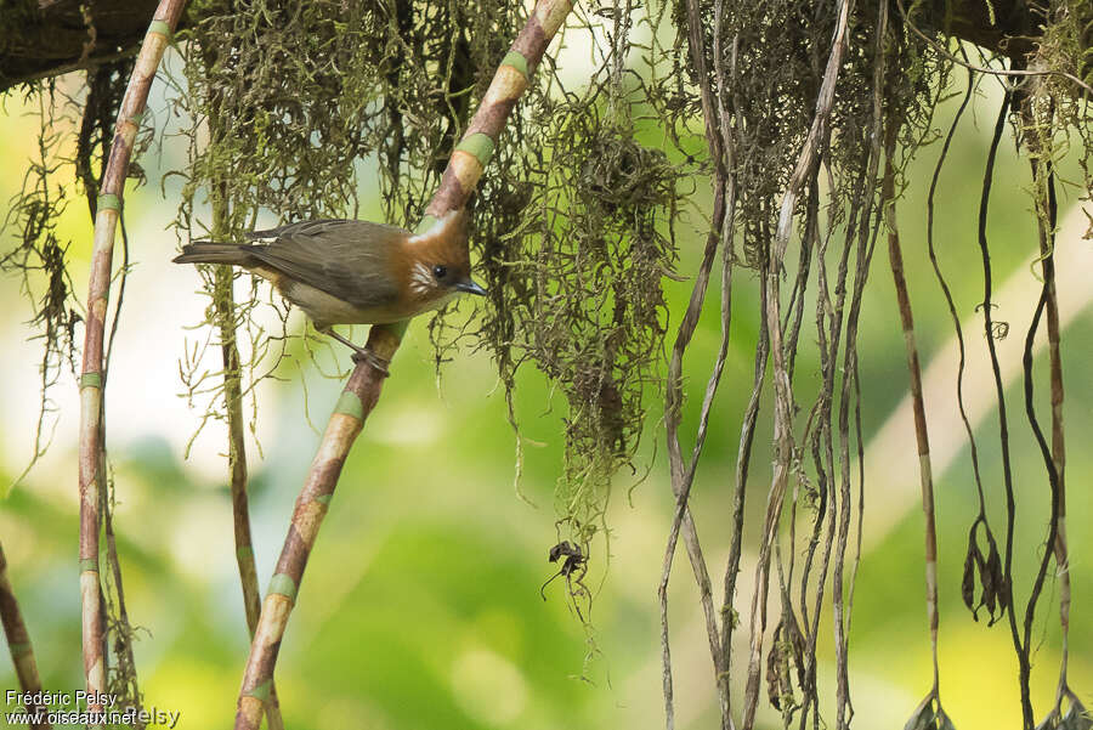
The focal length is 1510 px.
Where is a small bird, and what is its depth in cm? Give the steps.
Position in the image: (352, 267)
Edge pixels: (175, 260), (483, 289)
Span in pixels = sqrt((483 - 175)**2 + (289 - 260)**2) = 309 px
Real span ~ 12.5 cm
Depth = focal length * real span / span in pixels = 1510 * 12.5 / 309 = 61.1 cm
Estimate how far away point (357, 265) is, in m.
0.607
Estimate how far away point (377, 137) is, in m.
0.692
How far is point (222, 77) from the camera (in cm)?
64.2
